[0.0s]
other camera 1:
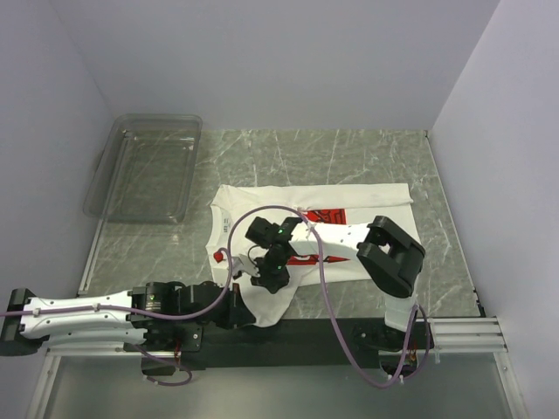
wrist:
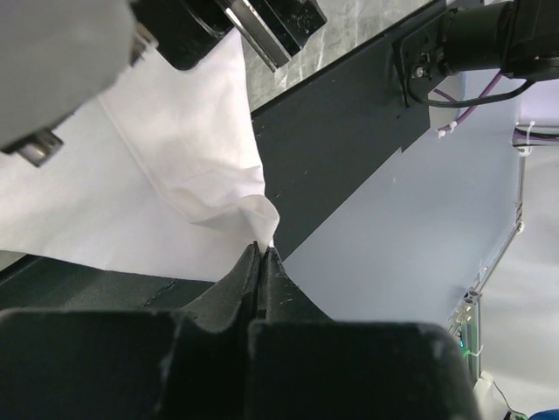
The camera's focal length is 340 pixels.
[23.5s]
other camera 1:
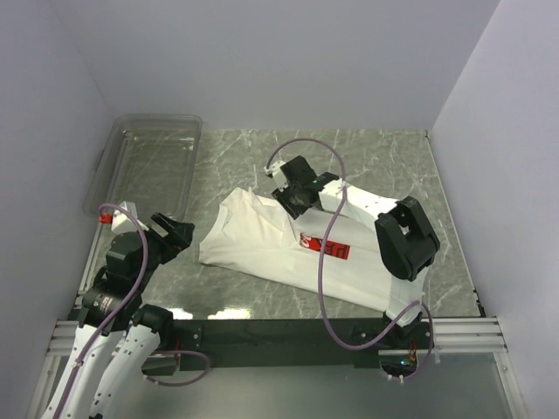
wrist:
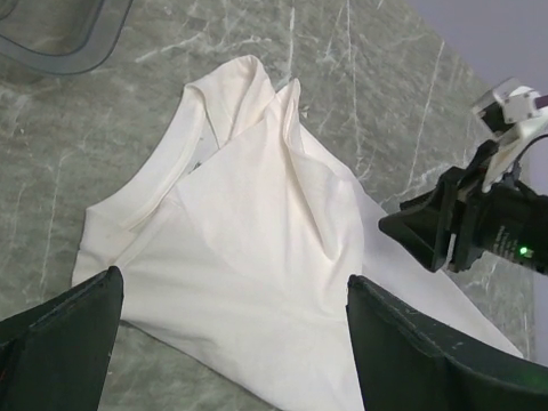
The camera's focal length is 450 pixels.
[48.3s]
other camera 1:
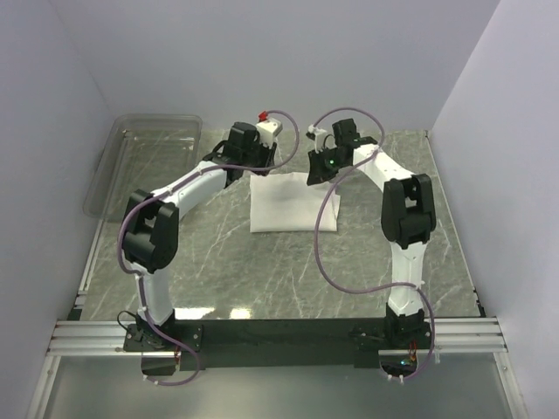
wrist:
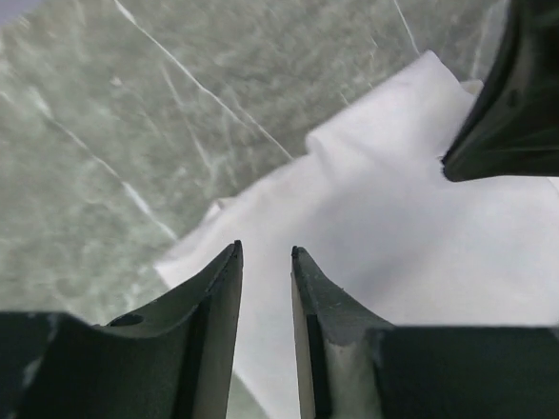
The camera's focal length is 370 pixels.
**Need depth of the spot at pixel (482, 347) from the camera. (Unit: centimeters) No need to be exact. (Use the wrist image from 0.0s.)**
74cm from the camera.

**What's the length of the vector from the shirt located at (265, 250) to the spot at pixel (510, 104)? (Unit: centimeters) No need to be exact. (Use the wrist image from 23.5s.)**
Looks like 23cm.

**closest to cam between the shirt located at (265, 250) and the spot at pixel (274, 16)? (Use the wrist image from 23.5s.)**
I'd say the shirt located at (265, 250).

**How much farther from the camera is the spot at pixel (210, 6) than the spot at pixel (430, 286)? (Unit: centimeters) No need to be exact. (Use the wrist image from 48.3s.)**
My estimate is 4cm.

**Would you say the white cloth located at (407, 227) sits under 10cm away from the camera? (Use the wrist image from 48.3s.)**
No

